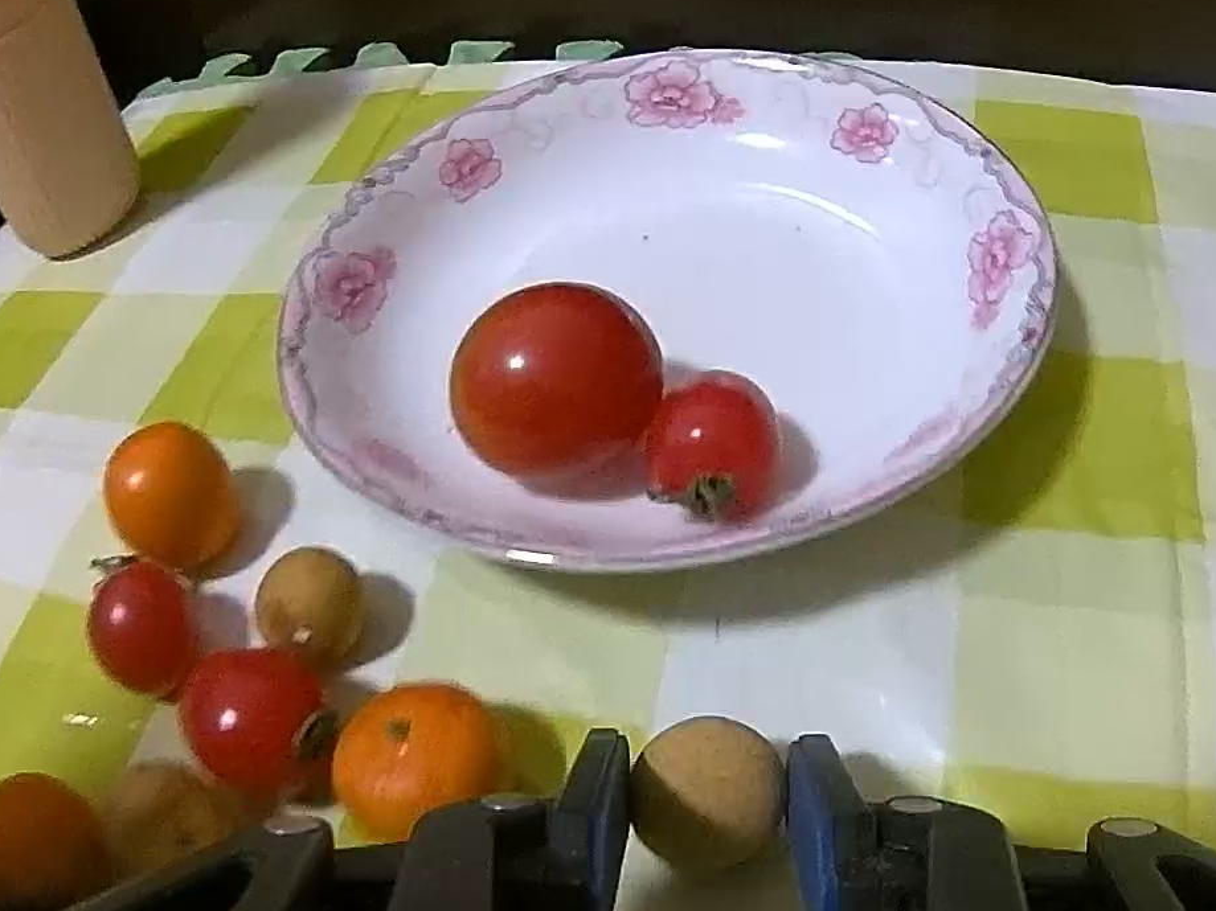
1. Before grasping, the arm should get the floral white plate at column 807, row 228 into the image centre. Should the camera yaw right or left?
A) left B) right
B)
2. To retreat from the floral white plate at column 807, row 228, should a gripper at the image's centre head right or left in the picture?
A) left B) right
A)
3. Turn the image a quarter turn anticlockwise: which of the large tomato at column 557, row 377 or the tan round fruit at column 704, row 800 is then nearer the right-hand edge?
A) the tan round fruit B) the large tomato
A)
